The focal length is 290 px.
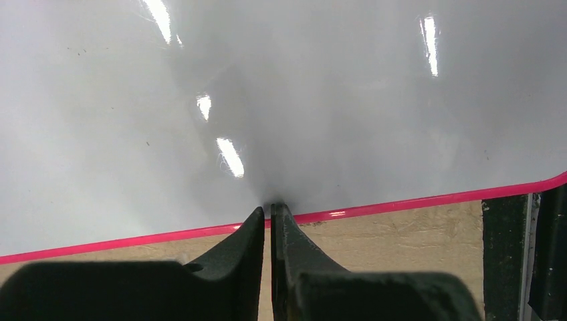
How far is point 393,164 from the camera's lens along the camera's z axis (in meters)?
0.137

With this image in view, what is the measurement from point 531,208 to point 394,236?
0.240 ft

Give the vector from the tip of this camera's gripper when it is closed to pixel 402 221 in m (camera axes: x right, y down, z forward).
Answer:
(0.071, 0.008, 0.008)

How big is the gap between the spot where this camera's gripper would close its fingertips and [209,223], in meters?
0.037

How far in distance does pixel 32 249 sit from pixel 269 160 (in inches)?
6.21

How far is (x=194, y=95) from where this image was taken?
0.414 ft

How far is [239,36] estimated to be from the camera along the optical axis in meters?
0.114

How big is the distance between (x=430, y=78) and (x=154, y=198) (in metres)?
0.144

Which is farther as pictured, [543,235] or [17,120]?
[543,235]

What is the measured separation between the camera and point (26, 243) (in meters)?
0.169

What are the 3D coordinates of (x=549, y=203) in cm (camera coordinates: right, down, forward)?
(13.7, 2.1, 14.8)

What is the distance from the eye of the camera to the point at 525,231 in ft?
0.519

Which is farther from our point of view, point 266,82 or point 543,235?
point 543,235

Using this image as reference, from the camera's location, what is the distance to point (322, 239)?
163mm

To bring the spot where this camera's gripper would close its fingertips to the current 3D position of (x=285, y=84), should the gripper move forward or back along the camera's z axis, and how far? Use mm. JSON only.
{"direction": "back", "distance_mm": 26}

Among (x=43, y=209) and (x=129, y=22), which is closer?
(x=129, y=22)

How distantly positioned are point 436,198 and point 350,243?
5.2cm

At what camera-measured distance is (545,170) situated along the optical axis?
135mm

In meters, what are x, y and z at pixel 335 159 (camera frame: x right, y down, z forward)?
(0.022, -0.002, 0.137)

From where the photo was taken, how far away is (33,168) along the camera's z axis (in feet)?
0.478

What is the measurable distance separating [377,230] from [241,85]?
10.6 centimetres

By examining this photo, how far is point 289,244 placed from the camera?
3.67 inches

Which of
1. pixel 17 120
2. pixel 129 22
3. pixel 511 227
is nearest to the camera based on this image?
pixel 129 22

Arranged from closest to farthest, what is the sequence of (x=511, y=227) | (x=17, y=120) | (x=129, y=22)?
(x=129, y=22) → (x=17, y=120) → (x=511, y=227)

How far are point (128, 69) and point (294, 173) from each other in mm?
87

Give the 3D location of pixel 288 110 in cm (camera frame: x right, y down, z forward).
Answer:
(0.0, -2.3, 12.7)

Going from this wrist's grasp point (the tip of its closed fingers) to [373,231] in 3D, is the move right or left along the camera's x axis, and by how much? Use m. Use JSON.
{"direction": "right", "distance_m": 0.056}
